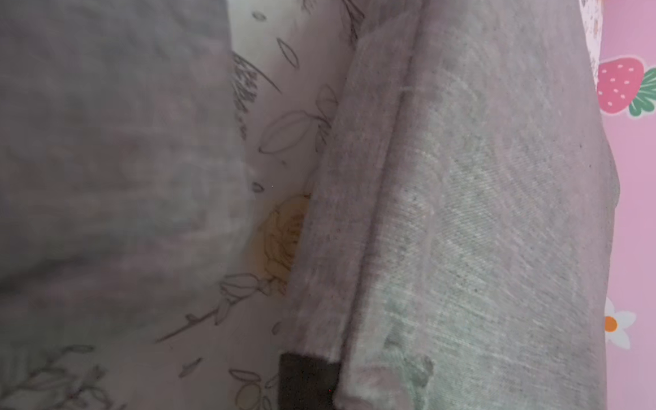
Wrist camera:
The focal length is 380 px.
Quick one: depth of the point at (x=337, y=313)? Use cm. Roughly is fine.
8 cm
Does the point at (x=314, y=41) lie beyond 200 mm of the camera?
no
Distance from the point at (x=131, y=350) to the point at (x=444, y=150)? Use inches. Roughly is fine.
3 in
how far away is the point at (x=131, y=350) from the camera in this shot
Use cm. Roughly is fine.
9 cm
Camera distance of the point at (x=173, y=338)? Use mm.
94 mm
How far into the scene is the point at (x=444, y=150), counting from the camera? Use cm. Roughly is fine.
9 cm
